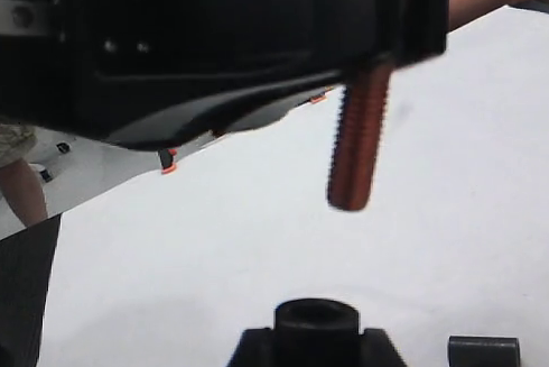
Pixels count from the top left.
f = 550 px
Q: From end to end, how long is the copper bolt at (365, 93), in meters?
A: 0.027 meters
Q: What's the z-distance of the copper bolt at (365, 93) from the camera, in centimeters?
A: 10.0 centimeters
